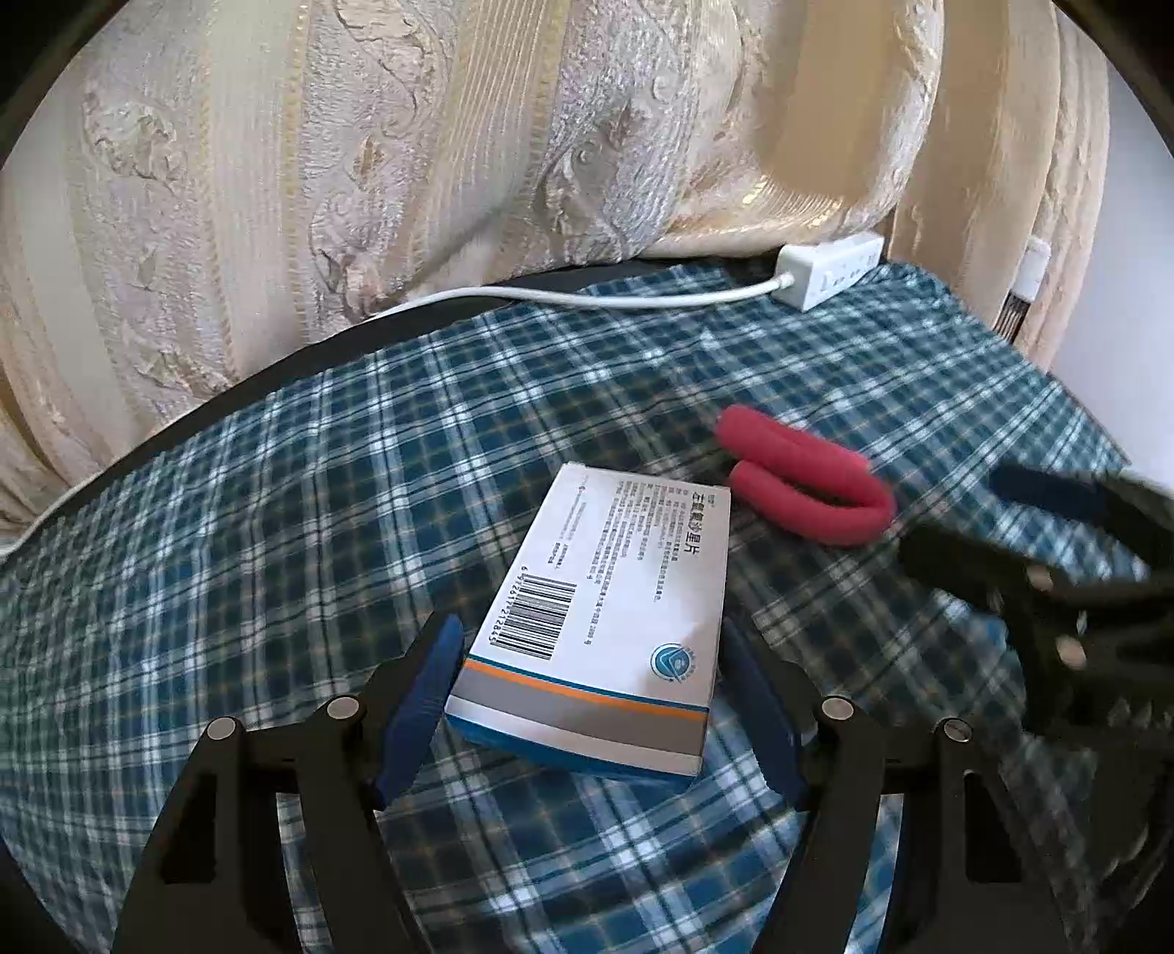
<question>How much jaw opening does the white medicine box located at (x=610, y=617) require?</question>
<answer>2.3 inches.</answer>
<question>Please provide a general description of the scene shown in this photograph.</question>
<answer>A gripper's two jaws are positioned on either side of a printed carton lying on a plaid cloth. A bent, tube-shaped object lies nearby, and part of another dark mechanical device is visible at the right. Behind them are a white power strip with its cord and patterned, cream-coloured fabric.</answer>
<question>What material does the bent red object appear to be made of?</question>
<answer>Soft foam.</answer>
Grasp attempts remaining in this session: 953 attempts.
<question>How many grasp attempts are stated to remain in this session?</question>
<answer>There are 953 attempts remaining in this session.</answer>
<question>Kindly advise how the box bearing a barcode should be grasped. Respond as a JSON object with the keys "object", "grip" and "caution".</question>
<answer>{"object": "box bearing a barcode", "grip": "close the jaws evenly on its two opposite long sides", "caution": "use light force to avoid crushing the carton"}</answer>
